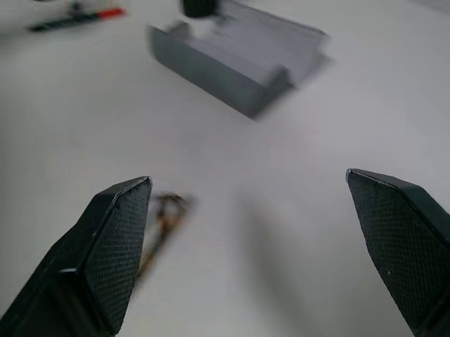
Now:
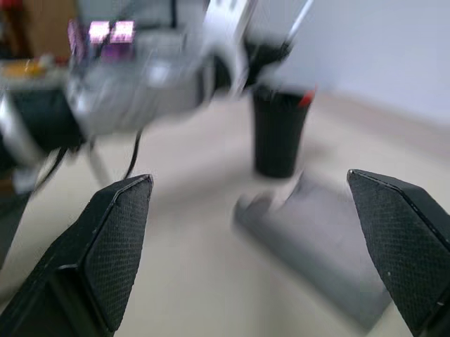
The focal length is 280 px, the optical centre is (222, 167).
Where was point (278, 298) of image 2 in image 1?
[189, 114]
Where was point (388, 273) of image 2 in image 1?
on the gripper
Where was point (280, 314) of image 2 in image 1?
[188, 124]
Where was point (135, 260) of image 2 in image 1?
on the gripper
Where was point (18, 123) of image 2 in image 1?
out of view
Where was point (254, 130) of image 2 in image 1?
out of view
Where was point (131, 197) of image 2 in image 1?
on the gripper
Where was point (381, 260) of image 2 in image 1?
on the gripper
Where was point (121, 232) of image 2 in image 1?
on the gripper
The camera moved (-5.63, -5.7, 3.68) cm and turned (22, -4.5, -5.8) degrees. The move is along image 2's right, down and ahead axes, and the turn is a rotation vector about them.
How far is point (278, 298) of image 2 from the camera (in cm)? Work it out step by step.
In image 1: (189, 114)
Lens distortion: small
Corrected for the turn = (189, 114) rotated by (-22, 4.5, 5.8) degrees = (211, 221)
Disparity in y = 221 - 298 = -77 px
Pixels from centre = 221 - 167 = 54 px
Depth = (focal length * move down - pixels from centre * move ahead) / disparity = (280 * (-5.7) - 54 * 3.68) / (-77) = (-1596 - 198.72) / (-77) = -1794.72 / (-77) = 23.3 cm
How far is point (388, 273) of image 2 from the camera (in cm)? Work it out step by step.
In image 1: it moves with the camera, so can't triangulate
Depth ~ 7.6 cm
